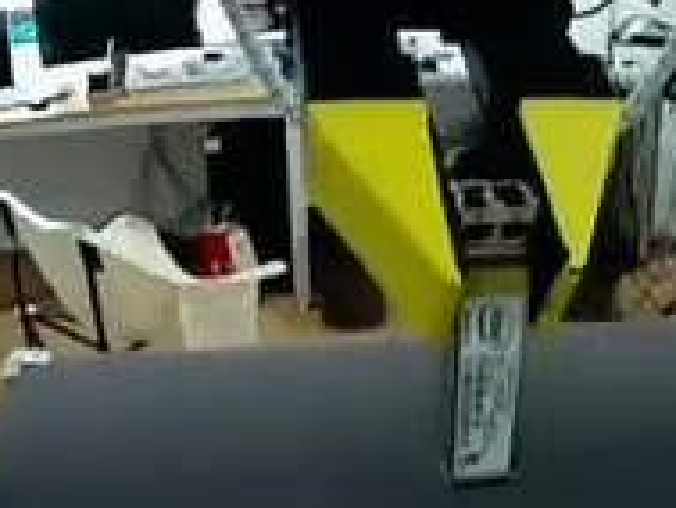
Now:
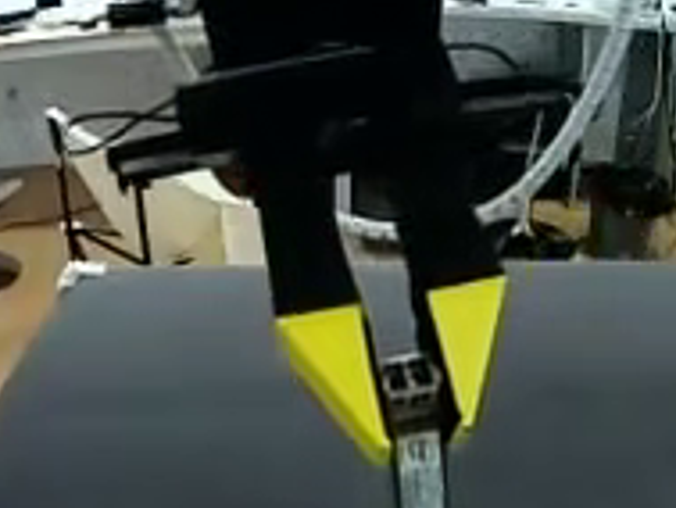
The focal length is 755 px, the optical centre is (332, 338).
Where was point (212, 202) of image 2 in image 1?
[169, 284]
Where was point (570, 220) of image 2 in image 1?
hidden
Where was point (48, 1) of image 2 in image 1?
out of view
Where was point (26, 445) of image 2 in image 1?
out of view
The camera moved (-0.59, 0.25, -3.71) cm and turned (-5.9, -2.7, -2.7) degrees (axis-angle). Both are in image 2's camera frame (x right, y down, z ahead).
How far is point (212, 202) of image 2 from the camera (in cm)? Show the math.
Match in image 1: (169, 284)
Lens distortion: small
Corrected for the turn = (169, 284) rotated by (5.9, 2.7, 2.7) degrees = (209, 199)
Shift in x = 209 − 212 = -3 px, too small to triangulate
Estimated depth ≈ 145.7 cm
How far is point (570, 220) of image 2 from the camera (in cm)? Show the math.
Match in image 1: hidden, so can't triangulate
Estimated depth ≈ 257.1 cm
